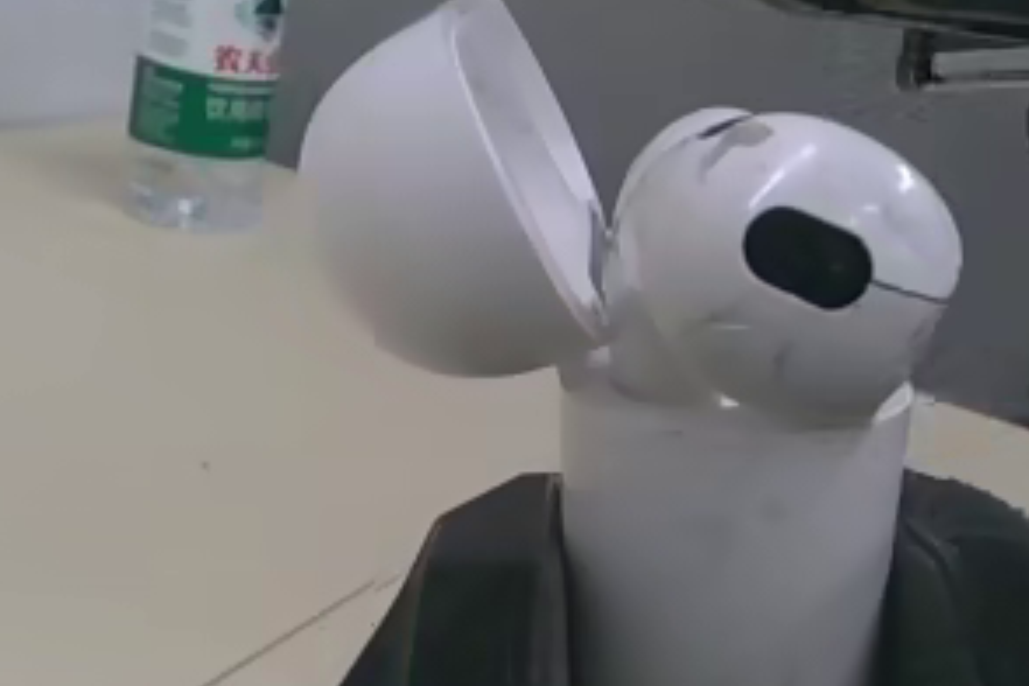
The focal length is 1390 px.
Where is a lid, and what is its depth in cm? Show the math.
Position in the image: (442, 197)
Endpoints: (374, 49), (534, 368)
Size in pixels = √((534 - 374)² + (368 - 49)²) = 357 px
True size ≈ 2.0 cm
Depth = focal length · true size / size in pixels = 1390 · 2.0 / 357 = 7.8 cm
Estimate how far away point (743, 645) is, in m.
0.079
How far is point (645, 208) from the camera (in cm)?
7.5
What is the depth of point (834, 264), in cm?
7.0
